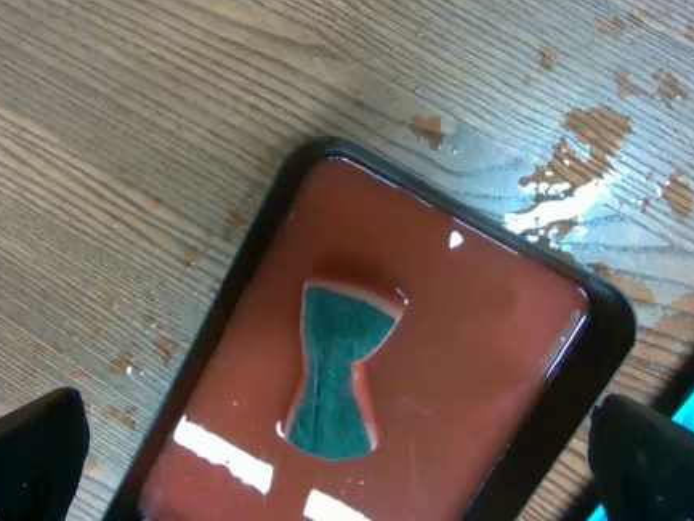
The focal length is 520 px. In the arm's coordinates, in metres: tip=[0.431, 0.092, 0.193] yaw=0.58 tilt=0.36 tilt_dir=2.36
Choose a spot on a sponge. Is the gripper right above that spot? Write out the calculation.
Sponge: pixel (350, 315)
Spot straight below the gripper: (365, 260)
Gap right in the image ≈ -0.006 m
Gap up in the image ≈ -0.024 m
Image right, in the arm's axes = (cos(yaw), sin(yaw)) = (cos(0.58), sin(0.58)) = (0.836, 0.548)
Image up, in the arm's axes = (-sin(yaw), cos(yaw)) = (-0.548, 0.836)
Move = gap right × image right + gap up × image up = -0.006 × (0.836, 0.548) + (-0.024) × (-0.548, 0.836) = (0.008, -0.023) m
Target = tip + move = (0.431, 0.092) + (0.008, -0.023) = (0.439, 0.069) m
Distance to move = √(0.008² + (-0.023)²) = 0.024 m
Lined up (within 0.02 m)? 0.024 ≥ 0.02, so no
